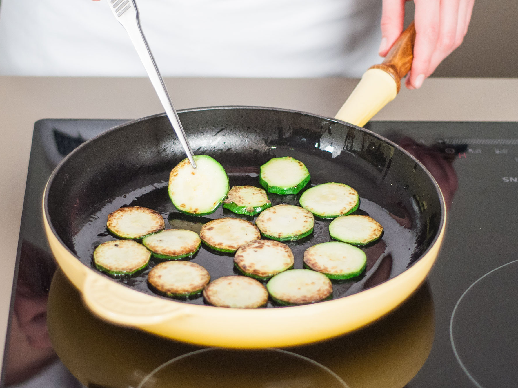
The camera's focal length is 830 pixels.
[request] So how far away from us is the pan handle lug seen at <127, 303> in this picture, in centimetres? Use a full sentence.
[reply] Along the camera's viewing axis, the pan handle lug seen at <127, 303> is 47.0cm out.
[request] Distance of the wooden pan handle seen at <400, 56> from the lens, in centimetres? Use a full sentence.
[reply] The wooden pan handle seen at <400, 56> is at a depth of 74.0cm.
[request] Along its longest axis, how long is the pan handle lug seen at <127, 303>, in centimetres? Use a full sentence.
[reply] The longest visible dimension of the pan handle lug seen at <127, 303> is 6.1cm.
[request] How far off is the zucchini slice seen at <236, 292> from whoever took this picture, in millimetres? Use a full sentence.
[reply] The estimated depth of the zucchini slice seen at <236, 292> from the camera is 549mm.
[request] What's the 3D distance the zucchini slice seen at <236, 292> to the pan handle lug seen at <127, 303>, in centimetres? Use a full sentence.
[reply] The estimated distance from the pan handle lug seen at <127, 303> to the zucchini slice seen at <236, 292> is 9.9cm.
